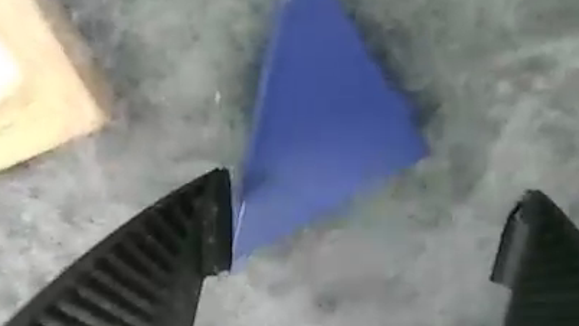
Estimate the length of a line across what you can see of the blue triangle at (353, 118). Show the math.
True span ~ 3.2 cm
Opposite edges: (256, 98), (420, 132)
Span in pixels = sqrt((420 - 256)**2 + (132 - 98)**2) = 167 px
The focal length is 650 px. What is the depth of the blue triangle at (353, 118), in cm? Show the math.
Depth = focal length * true span / span in pixels = 650 * 3.2 / 167 = 12.5 cm
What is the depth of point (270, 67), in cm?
12.1
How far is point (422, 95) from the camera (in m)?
0.13
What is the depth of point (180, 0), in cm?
12.2
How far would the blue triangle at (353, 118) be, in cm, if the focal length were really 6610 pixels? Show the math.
Depth = focal length * true span / span in pixels = 6610 * 3.2 / 167 = 126.7 cm
